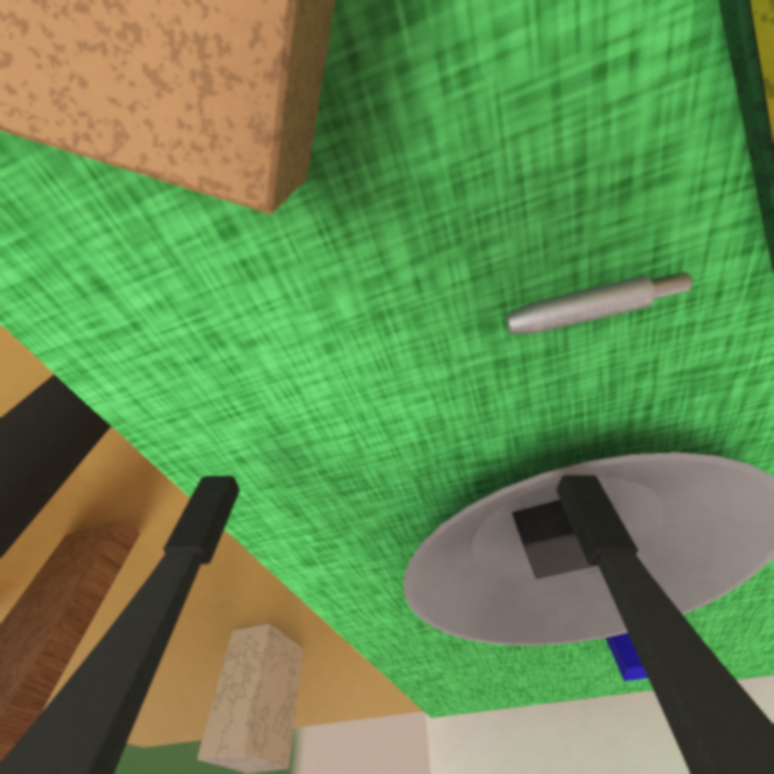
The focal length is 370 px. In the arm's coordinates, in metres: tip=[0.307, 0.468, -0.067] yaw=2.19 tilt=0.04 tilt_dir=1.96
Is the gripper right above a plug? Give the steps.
Plug: pixel (595, 303)
Going straight down, the gripper lands at: (392, 421)
Error right in the image ≈ 0.053 m
Error up in the image ≈ 0.047 m
Image right, in the arm's axes = (cos(yaw), sin(yaw)) = (cos(2.19), sin(2.19)) = (-0.580, 0.814)
Image up, in the arm's axes = (-sin(yaw), cos(yaw)) = (-0.814, -0.580)
Move = error right × image right + error up × image up = 0.053 × (-0.580, 0.814) + 0.047 × (-0.814, -0.580) = (-0.069, 0.016) m
New position = tip + move = (0.307, 0.468) + (-0.069, 0.016) = (0.238, 0.484) m
Distance to move = √((-0.069)² + 0.016²) = 0.071 m
Lined up (within 0.02 m)? 0.071 ≥ 0.02, so no
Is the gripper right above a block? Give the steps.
Block: pixel (549, 539)
Going straight down, the gripper lands at: (392, 421)
Error right in the image ≈ 0.060 m
Error up in the image ≈ -0.047 m
Image right, in the arm's axes = (cos(yaw), sin(yaw)) = (cos(2.19), sin(2.19)) = (-0.580, 0.814)
Image up, in the arm's axes = (-sin(yaw), cos(yaw)) = (-0.814, -0.580)
Move = error right × image right + error up × image up = 0.060 × (-0.580, 0.814) + (-0.047) × (-0.814, -0.580) = (0.003, 0.076) m
New position = tip + move = (0.307, 0.468) + (0.003, 0.076) = (0.310, 0.544) m
Distance to move = √(0.003² + 0.076²) = 0.076 m
Lined up (within 0.02 m)? 0.076 ≥ 0.02, so no
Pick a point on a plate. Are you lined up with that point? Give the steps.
Plate: pixel (664, 510)
Going straight down, the gripper lands at: (392, 421)
Error right in the image ≈ 0.120 m
Error up in the image ≈ -0.055 m
Image right, in the arm's axes = (cos(yaw), sin(yaw)) = (cos(2.19), sin(2.19)) = (-0.580, 0.814)
Image up, in the arm's axes = (-sin(yaw), cos(yaw)) = (-0.814, -0.580)
Move = error right × image right + error up × image up = 0.120 × (-0.580, 0.814) + (-0.055) × (-0.814, -0.580) = (-0.025, 0.130) m
New position = tip + move = (0.307, 0.468) + (-0.025, 0.130) = (0.282, 0.598) m
Distance to move = √((-0.025)² + 0.130²) = 0.132 m
Lined up (within 0.02 m)? 0.132 ≥ 0.02, so no
